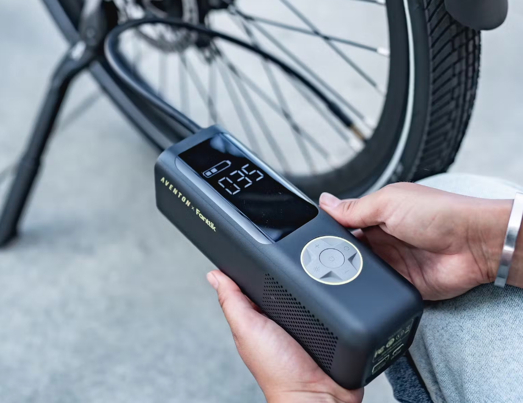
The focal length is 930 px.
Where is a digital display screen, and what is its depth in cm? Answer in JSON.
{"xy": [249, 187], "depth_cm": 56.4}
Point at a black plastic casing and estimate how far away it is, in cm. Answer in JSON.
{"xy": [289, 286], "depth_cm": 51.7}
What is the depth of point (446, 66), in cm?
61.2
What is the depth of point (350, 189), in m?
0.76
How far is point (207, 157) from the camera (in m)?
0.58
